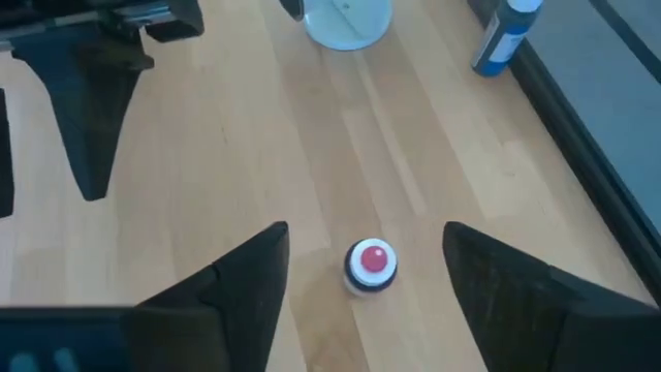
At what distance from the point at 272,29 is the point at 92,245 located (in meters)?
0.29

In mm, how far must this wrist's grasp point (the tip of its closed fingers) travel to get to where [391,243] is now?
198

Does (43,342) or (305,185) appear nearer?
(43,342)

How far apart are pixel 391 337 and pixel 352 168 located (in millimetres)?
152

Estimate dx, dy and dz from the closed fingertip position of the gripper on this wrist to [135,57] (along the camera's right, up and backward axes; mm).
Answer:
(-112, 85, -65)

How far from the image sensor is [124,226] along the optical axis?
1.012ft

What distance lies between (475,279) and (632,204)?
0.31 meters

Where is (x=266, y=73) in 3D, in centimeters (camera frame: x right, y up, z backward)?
(-6.8, 12.3, -37.0)

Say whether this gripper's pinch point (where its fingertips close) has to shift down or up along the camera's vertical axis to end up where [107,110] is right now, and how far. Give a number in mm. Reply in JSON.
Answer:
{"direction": "up", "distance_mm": 55}

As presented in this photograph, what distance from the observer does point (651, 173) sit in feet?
3.91

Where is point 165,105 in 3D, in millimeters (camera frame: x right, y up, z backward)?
(-174, 84, -357)

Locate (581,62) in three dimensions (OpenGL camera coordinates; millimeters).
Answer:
(1050, 508, -1377)

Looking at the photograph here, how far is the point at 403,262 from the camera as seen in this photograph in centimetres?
29.2

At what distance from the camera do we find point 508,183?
0.32 m

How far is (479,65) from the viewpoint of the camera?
0.35m

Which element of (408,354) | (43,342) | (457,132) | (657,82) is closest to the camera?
(43,342)

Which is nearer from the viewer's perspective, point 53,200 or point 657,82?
point 53,200

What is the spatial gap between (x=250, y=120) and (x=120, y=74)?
0.603 feet

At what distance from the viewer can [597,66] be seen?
4.491ft

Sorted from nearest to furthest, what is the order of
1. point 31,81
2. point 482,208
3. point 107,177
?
point 107,177, point 482,208, point 31,81

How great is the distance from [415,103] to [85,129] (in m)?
0.29

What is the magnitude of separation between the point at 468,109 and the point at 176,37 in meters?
0.28

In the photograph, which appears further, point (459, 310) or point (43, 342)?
point (459, 310)

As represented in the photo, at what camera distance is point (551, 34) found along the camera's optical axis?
143.9 centimetres

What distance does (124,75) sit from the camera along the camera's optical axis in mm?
170

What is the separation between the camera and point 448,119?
0.34 m

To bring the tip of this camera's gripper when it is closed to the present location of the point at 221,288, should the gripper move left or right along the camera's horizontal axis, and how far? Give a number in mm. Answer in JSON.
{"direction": "left", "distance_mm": 32}
